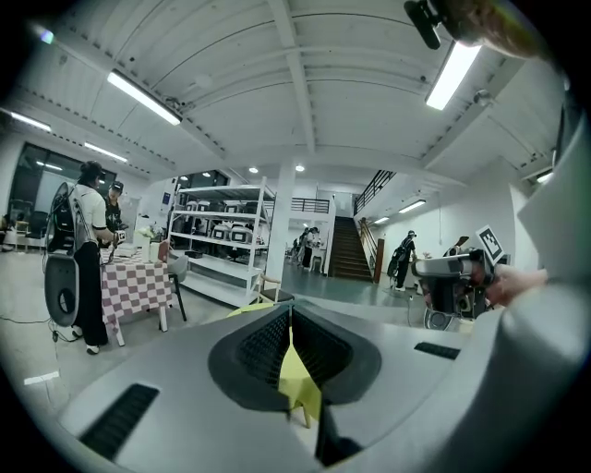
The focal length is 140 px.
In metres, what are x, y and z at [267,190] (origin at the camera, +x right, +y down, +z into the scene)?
(-0.390, -0.695, 2.051)

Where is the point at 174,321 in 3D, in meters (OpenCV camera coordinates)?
(-1.422, 1.016, 1.214)

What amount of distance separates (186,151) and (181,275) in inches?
114.11

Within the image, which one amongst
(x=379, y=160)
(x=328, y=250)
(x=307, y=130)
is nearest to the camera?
(x=307, y=130)

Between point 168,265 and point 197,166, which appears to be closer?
point 168,265

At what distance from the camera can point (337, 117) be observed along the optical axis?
5.013 feet

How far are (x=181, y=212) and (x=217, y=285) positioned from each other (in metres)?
1.48

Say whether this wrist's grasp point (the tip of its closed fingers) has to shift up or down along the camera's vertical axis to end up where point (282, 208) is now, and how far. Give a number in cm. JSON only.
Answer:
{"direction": "up", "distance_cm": 51.2}

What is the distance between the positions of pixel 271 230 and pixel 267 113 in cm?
177.9

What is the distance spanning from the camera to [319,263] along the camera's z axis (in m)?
4.63

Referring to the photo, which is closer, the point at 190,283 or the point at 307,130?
the point at 307,130

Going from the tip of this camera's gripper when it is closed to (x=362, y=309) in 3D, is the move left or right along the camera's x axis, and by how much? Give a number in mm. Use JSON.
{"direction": "right", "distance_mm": 1118}

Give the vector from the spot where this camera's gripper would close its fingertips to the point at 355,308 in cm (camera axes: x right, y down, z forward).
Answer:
(101.2, 111.1, 189.5)

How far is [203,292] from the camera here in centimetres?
189.4

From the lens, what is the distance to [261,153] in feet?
7.99

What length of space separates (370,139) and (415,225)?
11.057ft

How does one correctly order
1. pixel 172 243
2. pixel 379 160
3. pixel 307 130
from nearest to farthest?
pixel 307 130 < pixel 379 160 < pixel 172 243

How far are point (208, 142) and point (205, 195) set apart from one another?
1019 millimetres

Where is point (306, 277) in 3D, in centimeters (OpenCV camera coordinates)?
(33.6, 105.8, 347.9)

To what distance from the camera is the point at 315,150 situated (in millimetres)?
2211

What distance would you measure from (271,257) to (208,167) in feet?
8.55

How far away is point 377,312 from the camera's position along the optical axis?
6.286 feet

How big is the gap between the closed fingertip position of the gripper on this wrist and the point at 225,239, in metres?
2.27

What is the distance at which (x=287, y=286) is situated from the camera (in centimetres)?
254.7

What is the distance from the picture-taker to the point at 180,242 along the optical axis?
4912 millimetres

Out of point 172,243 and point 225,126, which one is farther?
point 172,243

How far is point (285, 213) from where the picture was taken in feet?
7.34
